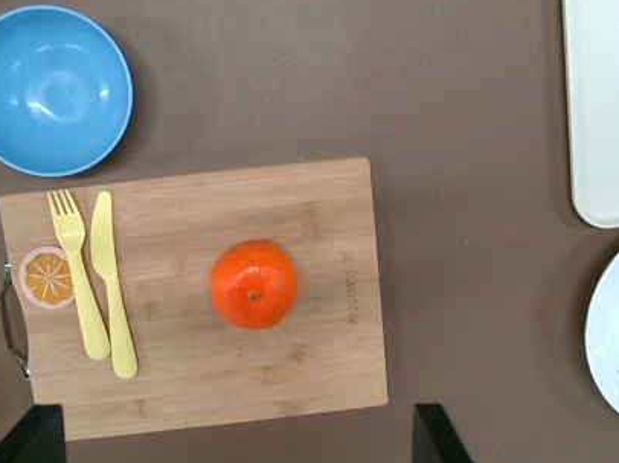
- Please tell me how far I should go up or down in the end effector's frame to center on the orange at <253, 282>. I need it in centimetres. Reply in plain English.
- The gripper's vertical error to the orange at <253, 282>, expressed in its own frame, is 3.6 cm down.
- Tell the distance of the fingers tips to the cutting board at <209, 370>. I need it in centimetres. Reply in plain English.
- The separation between the fingertips and the cutting board measures 39.9 cm.
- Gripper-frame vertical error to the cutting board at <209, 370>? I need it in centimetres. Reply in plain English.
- The up/down offset of the cutting board at <209, 370> from the tool axis, in the gripper frame, is 13.5 cm down.
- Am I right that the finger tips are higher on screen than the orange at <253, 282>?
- No.
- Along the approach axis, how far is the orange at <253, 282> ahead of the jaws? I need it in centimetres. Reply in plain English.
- Along where the gripper points, the separation between its tips and the orange at <253, 282> is 31.0 cm.
